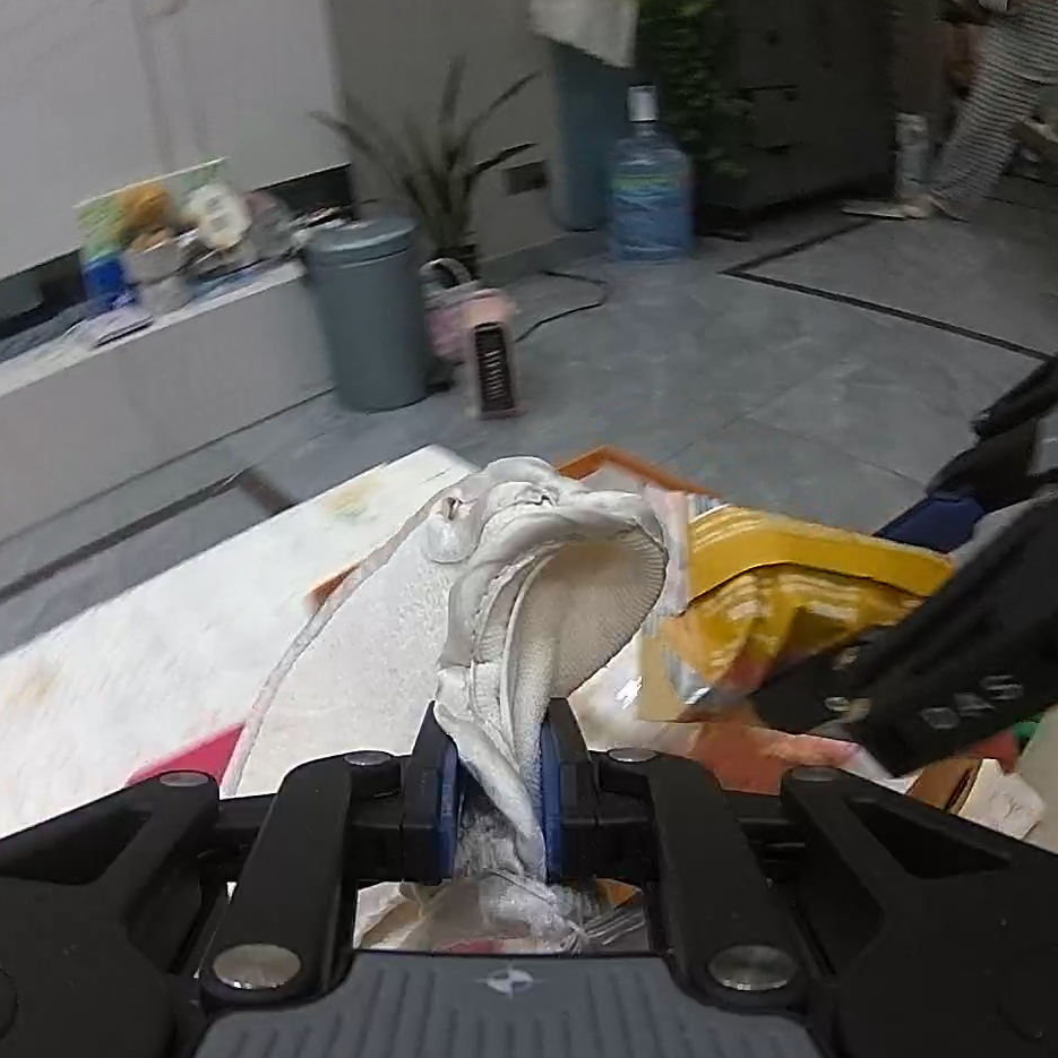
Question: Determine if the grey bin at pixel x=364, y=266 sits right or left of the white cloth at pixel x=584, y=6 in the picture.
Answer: left

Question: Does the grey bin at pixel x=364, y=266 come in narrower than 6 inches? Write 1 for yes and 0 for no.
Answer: 0

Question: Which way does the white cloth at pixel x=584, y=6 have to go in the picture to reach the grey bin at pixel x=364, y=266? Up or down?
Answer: down

